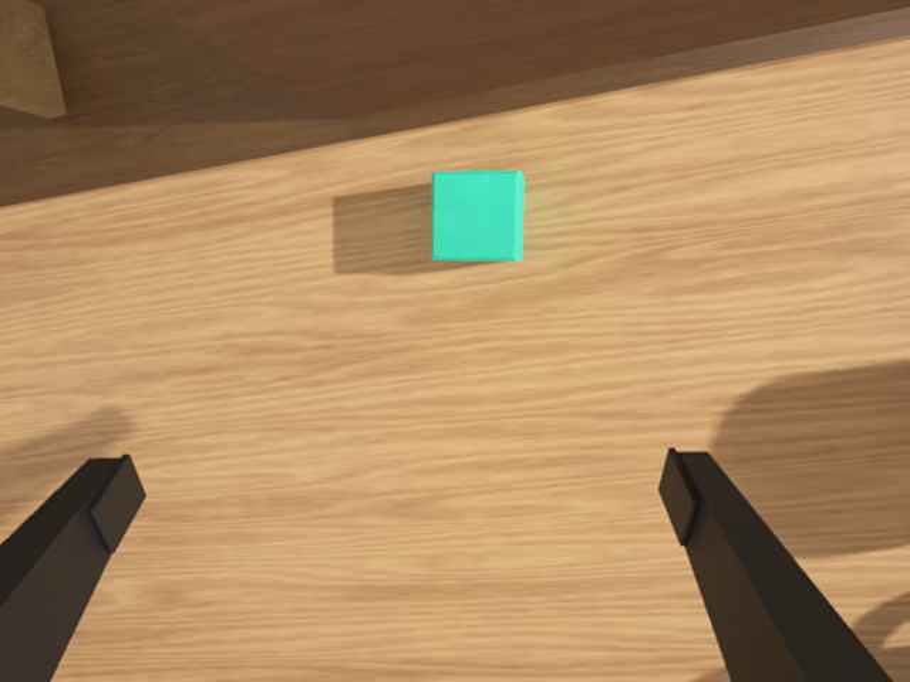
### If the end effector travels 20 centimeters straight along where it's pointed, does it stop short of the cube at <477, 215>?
no

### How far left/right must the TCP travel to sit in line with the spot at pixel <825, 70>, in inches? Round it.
6 inches to the right, more or less.

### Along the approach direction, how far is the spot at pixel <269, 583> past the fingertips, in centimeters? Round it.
Estimated 10 centimeters.

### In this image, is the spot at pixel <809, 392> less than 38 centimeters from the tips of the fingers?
yes

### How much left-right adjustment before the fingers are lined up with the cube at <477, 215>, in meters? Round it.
Estimate: 0.02 meters to the right.

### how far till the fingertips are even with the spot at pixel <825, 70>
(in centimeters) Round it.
The spot at pixel <825, 70>: 16 centimeters.

